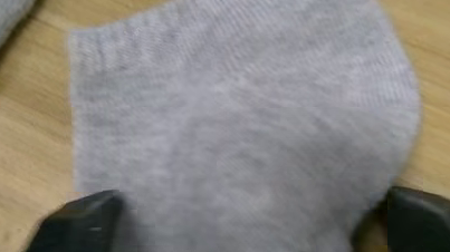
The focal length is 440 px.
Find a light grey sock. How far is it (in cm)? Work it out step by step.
Pixel: (247, 110)
Edges: (76, 180), (392, 180)
Size in pixels = 392 - 76 = 316 px
Real size ≈ 7.7 cm
Distance = focal length * real size / size in pixels = 440 * 7.7 / 316 = 10.7 cm
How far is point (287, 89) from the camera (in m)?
0.106
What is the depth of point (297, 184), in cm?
9.4
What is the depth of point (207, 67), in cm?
11.3
